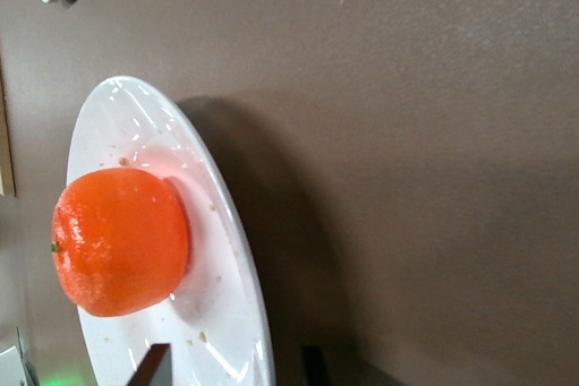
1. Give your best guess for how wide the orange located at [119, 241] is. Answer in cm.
6.8 centimetres
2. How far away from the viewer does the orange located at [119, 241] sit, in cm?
20.0 centimetres
